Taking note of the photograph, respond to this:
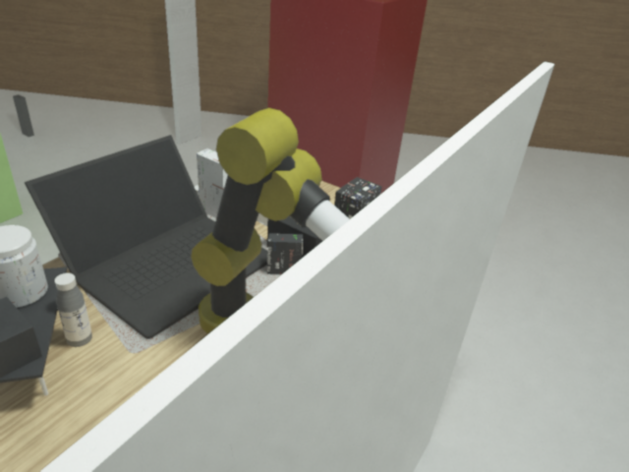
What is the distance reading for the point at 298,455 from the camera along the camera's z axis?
0.544 metres

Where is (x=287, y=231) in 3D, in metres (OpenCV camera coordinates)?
(-0.060, -0.010, 1.141)

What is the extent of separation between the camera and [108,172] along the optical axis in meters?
1.115

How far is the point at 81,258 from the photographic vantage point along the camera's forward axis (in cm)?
105.1

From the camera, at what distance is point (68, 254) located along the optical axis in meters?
1.035

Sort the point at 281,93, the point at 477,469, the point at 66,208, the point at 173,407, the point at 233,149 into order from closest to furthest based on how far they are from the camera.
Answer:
the point at 173,407, the point at 233,149, the point at 66,208, the point at 477,469, the point at 281,93

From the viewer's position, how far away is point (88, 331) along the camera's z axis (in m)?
0.913

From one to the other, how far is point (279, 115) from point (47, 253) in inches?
83.36

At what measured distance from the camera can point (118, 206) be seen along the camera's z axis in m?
1.120

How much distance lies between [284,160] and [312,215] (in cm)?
9.3

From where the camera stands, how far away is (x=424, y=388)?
3.835ft

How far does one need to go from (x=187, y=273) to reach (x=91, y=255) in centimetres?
20.0

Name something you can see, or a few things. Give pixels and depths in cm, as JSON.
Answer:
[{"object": "box", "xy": [283, 252], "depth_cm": 109.0}, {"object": "laptop", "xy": [132, 232], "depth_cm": 113.5}, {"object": "bottle", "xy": [73, 312], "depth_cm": 86.6}]

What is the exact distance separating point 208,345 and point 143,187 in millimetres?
911

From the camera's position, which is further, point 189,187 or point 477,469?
point 477,469

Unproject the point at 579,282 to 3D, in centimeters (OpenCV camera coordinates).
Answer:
(134.6, 23.7, 259.3)

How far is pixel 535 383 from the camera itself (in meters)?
2.014

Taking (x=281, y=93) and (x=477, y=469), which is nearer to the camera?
(x=477, y=469)
